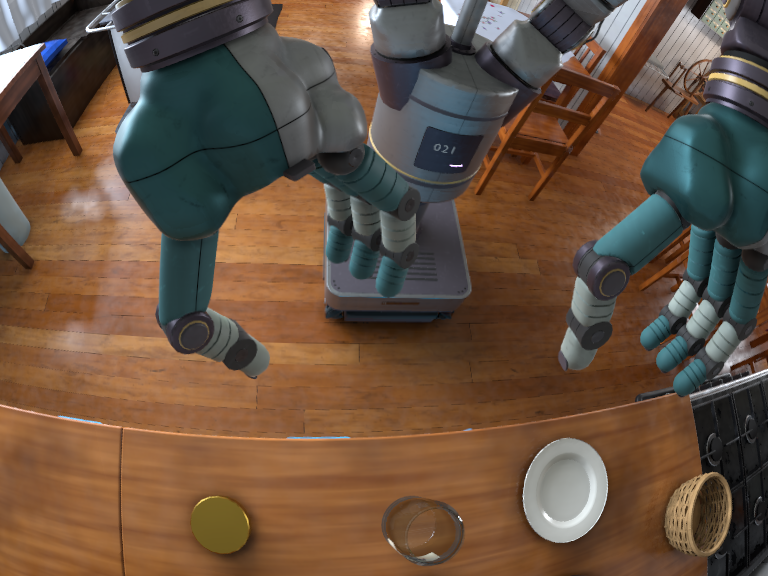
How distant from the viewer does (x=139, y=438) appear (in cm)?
42.2

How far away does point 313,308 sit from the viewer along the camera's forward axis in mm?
1543

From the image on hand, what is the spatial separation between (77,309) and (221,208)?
1697 mm

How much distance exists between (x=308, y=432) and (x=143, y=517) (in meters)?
0.97

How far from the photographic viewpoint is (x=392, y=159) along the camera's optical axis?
98.7cm

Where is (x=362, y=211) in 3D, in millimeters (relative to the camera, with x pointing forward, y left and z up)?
(327, 19, 66)

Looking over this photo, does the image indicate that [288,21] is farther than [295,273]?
Yes

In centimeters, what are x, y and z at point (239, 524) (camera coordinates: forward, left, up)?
(39.0, 17.9, -29.4)

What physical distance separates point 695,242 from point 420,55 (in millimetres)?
658

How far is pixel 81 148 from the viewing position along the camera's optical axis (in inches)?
65.06

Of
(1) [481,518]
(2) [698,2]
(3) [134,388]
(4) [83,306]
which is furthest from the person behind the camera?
(2) [698,2]

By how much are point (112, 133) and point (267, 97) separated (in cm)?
239.9

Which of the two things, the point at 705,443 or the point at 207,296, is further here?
the point at 705,443

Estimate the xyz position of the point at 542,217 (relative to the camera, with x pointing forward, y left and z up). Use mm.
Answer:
(2050, -911, 405)

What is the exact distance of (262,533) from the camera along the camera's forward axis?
1.328 ft

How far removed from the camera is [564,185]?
2237mm

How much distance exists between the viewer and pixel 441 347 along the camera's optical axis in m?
1.57

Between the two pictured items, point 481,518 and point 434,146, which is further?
point 434,146

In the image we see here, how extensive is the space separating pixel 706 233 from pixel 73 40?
3.03 meters

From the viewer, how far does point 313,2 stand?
2853 millimetres

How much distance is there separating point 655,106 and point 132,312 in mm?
5344

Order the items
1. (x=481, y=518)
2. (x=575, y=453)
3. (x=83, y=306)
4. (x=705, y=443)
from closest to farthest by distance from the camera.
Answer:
(x=481, y=518) < (x=575, y=453) < (x=705, y=443) < (x=83, y=306)

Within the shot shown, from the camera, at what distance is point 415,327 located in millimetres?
1593
